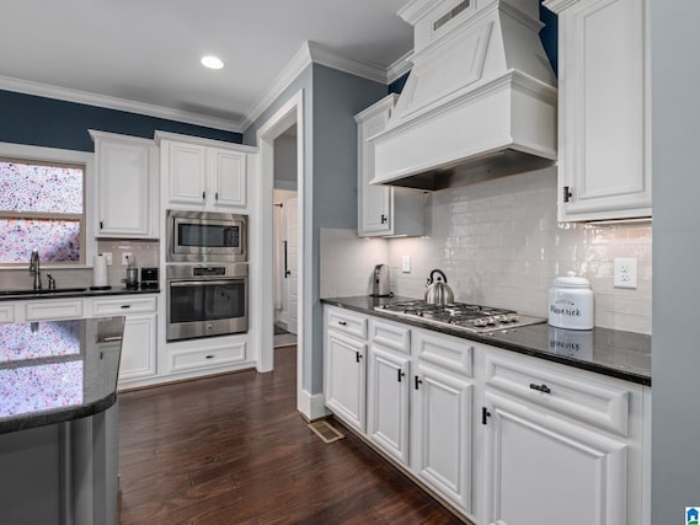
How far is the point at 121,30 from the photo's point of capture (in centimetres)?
250

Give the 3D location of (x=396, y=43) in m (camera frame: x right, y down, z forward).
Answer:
(0.35, -1.64, 2.67)

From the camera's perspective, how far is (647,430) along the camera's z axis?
106cm

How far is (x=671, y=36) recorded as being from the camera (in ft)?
2.78

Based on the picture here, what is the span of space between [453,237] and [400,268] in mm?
583

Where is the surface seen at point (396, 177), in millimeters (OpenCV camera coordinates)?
(288, -530, 2224)

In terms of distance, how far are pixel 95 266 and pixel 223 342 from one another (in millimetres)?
1445

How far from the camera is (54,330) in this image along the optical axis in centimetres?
147

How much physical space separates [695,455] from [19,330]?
2298 millimetres

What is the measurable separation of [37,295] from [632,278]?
404 cm

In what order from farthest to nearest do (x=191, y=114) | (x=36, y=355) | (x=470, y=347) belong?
(x=191, y=114) > (x=470, y=347) > (x=36, y=355)

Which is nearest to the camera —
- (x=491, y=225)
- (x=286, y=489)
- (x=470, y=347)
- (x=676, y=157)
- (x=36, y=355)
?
(x=676, y=157)

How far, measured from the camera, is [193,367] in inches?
139

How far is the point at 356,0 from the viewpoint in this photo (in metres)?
2.23

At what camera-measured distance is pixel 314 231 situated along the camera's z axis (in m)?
2.73

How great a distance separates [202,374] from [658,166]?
380 centimetres

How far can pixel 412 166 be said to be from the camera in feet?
6.85

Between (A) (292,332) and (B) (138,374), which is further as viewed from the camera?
(A) (292,332)

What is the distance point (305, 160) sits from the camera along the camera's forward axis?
2794 millimetres

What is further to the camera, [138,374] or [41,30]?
[138,374]

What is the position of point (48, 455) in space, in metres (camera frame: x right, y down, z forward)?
(-0.78, 0.50, 0.89)

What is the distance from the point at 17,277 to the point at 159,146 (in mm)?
1803

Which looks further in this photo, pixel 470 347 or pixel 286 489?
pixel 286 489
